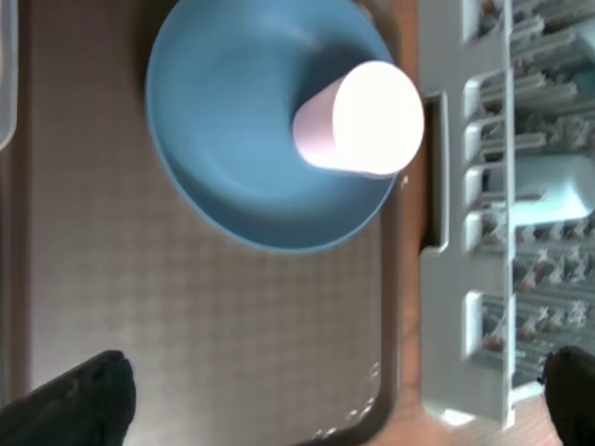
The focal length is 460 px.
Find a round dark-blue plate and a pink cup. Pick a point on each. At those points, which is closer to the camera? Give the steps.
Round dark-blue plate: at (265, 34), depth ≈ 35.6 cm
Pink cup: at (359, 122), depth ≈ 30.7 cm
Compare the depths: 30.7 < 35.6
Closer: pink cup
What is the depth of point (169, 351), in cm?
32.3
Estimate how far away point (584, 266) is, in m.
0.581
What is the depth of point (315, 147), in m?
0.338
